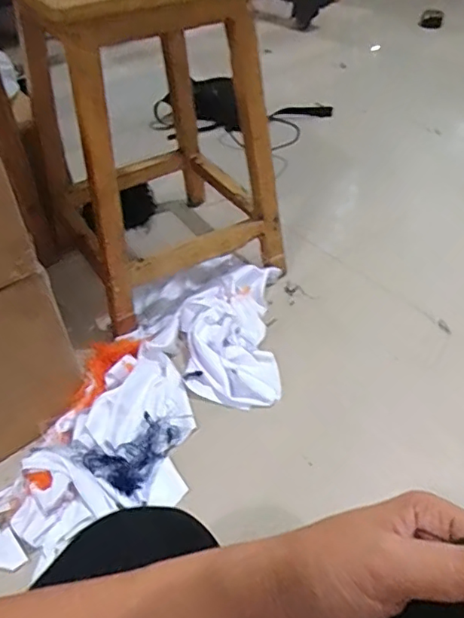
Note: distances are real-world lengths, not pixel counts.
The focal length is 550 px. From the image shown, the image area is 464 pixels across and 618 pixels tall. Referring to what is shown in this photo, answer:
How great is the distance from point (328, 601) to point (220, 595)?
62 mm

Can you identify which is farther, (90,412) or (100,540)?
(90,412)

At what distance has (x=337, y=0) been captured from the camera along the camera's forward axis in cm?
211.4

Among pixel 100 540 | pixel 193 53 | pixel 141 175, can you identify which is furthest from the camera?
pixel 193 53

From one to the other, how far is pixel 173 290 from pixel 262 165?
0.882ft

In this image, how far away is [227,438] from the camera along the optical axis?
76.6 cm

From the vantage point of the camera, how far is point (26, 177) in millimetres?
1021

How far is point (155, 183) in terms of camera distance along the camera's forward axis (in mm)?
1137

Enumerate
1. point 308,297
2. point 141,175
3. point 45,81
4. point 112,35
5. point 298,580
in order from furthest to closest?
1. point 141,175
2. point 308,297
3. point 45,81
4. point 112,35
5. point 298,580

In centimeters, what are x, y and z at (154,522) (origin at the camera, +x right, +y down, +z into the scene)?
(-6.2, 17.1, 45.0)

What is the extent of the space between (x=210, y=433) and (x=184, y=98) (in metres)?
0.599

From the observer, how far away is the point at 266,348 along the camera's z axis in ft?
2.876

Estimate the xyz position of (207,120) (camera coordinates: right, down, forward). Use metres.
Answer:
(-0.063, -0.485, 1.400)

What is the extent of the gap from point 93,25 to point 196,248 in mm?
377

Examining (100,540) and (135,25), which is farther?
(135,25)

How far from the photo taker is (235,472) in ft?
2.397

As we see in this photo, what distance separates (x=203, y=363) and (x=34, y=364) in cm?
24.5

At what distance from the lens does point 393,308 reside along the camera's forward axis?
3.099ft

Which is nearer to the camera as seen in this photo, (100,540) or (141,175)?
(100,540)

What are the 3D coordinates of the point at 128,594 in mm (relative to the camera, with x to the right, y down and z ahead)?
(-56, 155, 307)

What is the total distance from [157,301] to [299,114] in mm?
796

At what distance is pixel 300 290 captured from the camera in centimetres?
98.1

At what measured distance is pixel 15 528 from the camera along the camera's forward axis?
2.225 feet
